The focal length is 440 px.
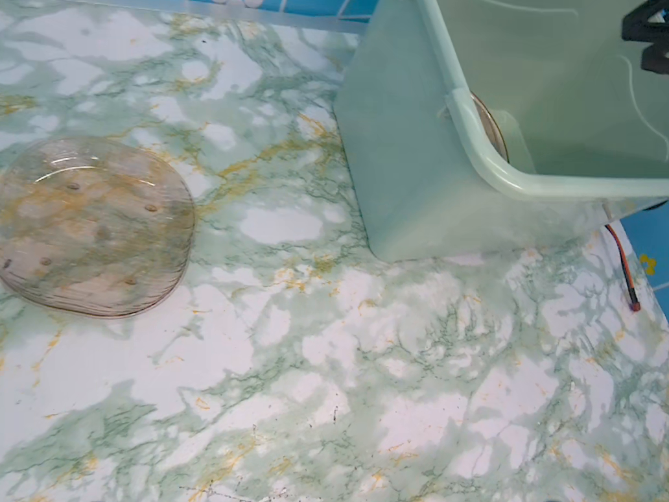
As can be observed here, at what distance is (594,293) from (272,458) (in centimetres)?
49.6

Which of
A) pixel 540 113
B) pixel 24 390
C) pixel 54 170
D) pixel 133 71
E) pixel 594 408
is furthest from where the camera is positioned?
pixel 540 113

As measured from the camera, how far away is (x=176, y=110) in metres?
0.438

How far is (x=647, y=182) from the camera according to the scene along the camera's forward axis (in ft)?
1.236

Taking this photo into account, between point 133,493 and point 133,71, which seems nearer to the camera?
point 133,493

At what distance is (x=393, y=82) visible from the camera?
40.2 cm

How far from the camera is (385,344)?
439 millimetres

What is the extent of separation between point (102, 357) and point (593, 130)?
616 mm

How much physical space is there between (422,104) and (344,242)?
0.155m

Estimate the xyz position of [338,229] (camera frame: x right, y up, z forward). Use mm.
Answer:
(3, 20, 466)

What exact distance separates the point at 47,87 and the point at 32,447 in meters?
0.289

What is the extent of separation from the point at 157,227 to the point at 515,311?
0.416 metres

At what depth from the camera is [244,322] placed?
15.12 inches

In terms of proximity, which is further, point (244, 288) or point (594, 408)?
point (594, 408)

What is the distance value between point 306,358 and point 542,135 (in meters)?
0.472

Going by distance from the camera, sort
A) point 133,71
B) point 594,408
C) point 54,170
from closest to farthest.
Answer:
point 54,170
point 133,71
point 594,408

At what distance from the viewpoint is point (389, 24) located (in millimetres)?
400

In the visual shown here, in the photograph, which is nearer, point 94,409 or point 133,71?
point 94,409

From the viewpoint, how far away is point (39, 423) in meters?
0.291

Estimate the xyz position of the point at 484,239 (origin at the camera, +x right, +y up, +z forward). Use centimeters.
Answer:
(16.0, 1.0, 47.7)

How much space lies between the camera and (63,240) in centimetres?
34.5

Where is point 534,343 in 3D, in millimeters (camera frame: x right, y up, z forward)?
(239, -106, 529)

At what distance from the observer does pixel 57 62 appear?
1.318 feet
